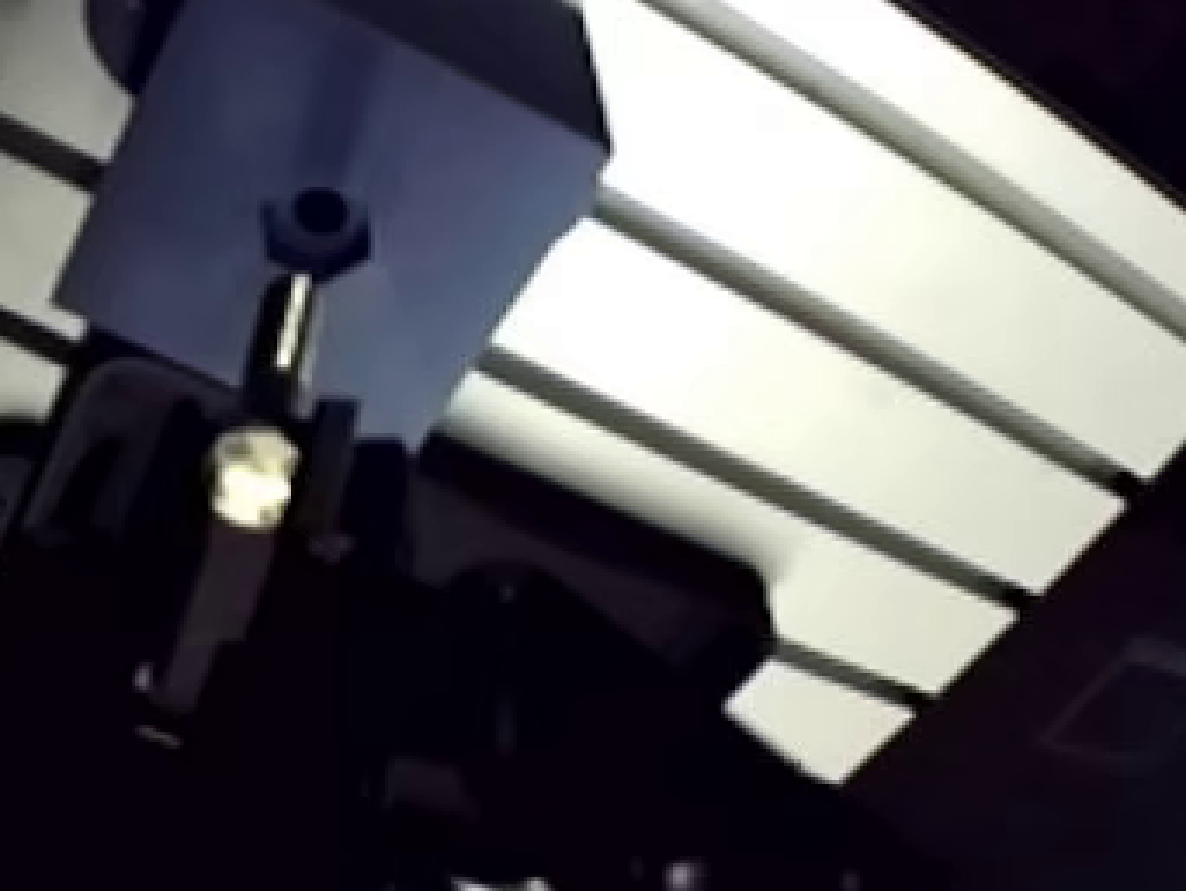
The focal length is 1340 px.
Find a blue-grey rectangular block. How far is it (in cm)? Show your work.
Pixel: (372, 74)
Endpoints: (152, 74), (538, 262)
Span in pixels = sqrt((538 - 152)^2 + (262 - 74)^2) = 429 px
Actual span: about 7.3 cm
Depth = focal length * actual span / span in pixels = 1340 * 7.3 / 429 = 22.8 cm
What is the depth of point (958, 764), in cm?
188.7
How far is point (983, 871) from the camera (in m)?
2.059
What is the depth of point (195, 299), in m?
0.233
